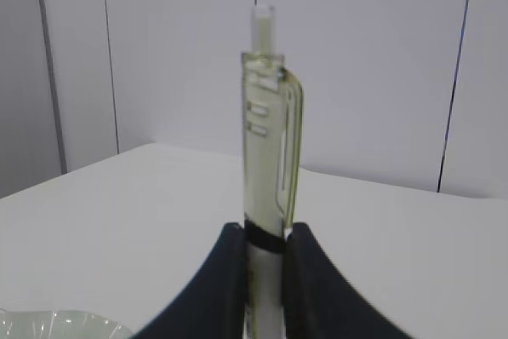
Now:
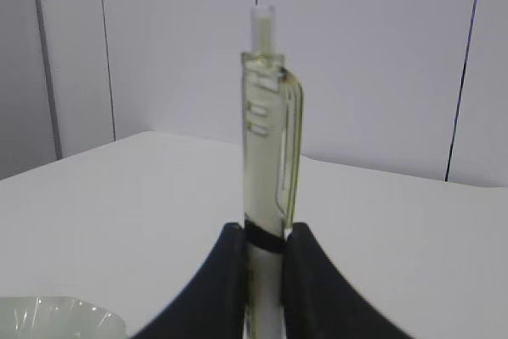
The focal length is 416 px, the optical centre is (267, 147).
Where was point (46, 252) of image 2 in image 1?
[56, 266]
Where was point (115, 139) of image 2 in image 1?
[118, 151]
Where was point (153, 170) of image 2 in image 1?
[156, 183]
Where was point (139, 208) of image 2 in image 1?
[144, 221]
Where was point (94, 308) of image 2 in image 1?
[106, 322]
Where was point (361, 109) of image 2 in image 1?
[356, 122]
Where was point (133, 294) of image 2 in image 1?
[139, 306]
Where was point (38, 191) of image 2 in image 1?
[46, 205]
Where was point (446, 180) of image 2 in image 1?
[438, 192]
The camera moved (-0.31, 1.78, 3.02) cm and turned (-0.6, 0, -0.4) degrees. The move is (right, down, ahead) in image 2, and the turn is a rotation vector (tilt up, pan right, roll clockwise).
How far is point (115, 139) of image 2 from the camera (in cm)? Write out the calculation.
Match in image 1: (118, 151)
Lens distortion: small
Corrected for the turn = (118, 151) rotated by (0.6, 0, 0.4) degrees = (118, 146)
Parallax in y = 146 - 139 = 7 px, too small to triangulate
Depth ≈ 116.9 cm
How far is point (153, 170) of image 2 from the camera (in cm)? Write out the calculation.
Match in image 1: (156, 183)
Lens distortion: small
Corrected for the turn = (156, 183) rotated by (0.6, 0, 0.4) degrees = (156, 178)
Parallax in y = 178 - 170 = 8 px, too small to triangulate
Depth ≈ 80.3 cm
